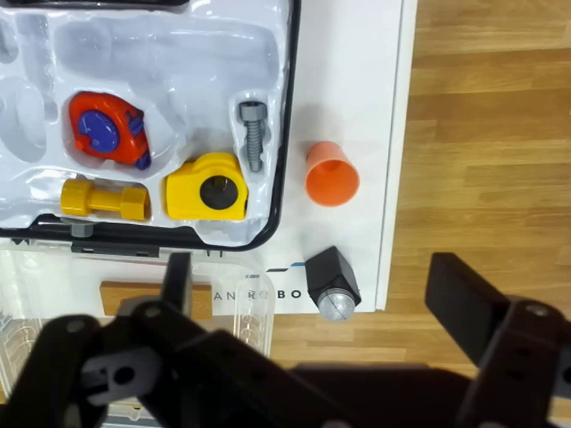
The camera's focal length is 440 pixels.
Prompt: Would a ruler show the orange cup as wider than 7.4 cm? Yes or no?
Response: No

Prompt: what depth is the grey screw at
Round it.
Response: Around 32 cm

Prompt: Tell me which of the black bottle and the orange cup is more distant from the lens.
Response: The black bottle

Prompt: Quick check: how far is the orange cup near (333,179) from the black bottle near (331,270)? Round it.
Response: Around 9 cm

